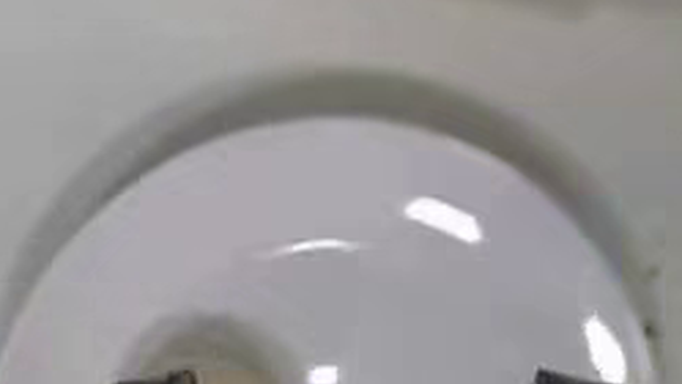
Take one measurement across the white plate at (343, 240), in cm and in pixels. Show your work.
Actual span ≈ 26.1 cm
Edge pixels: (31, 294), (625, 294)
Apparent span = 625 − 31 = 594 px
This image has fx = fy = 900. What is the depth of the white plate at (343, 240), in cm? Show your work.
Distance = focal length × actual span / apparent span = 900 × 26.1 / 594 = 39.5 cm
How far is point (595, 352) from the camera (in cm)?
41.2
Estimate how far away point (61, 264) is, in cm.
37.5
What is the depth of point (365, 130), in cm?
39.2
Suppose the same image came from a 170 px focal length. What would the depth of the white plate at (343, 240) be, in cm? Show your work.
Distance = focal length × actual span / apparent span = 170 × 26.1 / 594 = 7.5 cm
